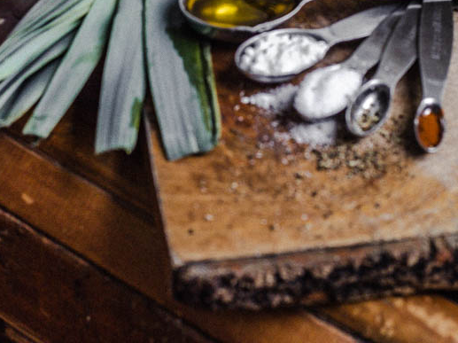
Need depth of the measuring spoon at (302, 45) from the camera. I need it in m.
Answer:
about 0.745 meters
Where along the depth axis is the point at (73, 274), counting from the camera? I need it in m.
Answer:
about 0.755 meters
From this vantage point, how far off is the point at (118, 128)? I need it in m.
Answer:
about 0.721 meters
Quick one: depth of the point at (118, 113)? I need it in m.
Answer:
about 0.727 meters
